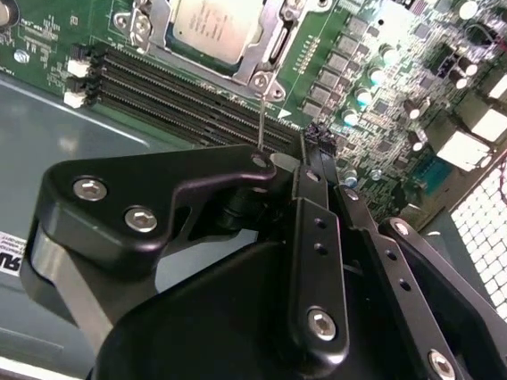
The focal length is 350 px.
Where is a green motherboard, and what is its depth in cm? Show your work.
Pixel: (384, 45)
Edge pixels: (38, 87), (496, 87)
Size in the image = 496 - 38 = 458 px
Actual size ~ 26.7 cm
Distance from the camera = focal length * actual size / size in the image = 350 * 26.7 / 458 = 20.4 cm
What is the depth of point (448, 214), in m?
0.203
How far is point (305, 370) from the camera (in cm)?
6.0
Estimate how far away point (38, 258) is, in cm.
7.3
